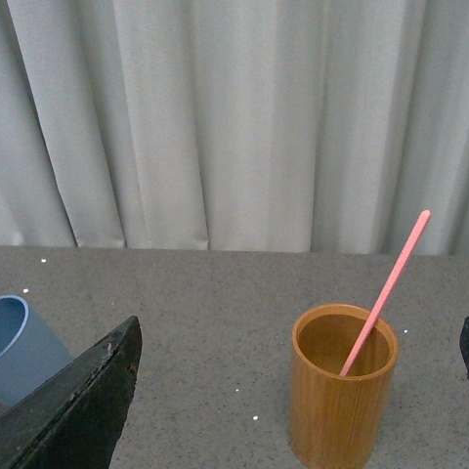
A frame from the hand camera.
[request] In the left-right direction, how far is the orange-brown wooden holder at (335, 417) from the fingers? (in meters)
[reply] It comes to 0.049 m right.
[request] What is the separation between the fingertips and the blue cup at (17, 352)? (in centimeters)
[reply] About 29.7 cm from the blue cup at (17, 352).
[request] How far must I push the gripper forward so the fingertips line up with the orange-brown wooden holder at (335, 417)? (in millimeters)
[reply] The orange-brown wooden holder at (335, 417) is 113 mm ahead.
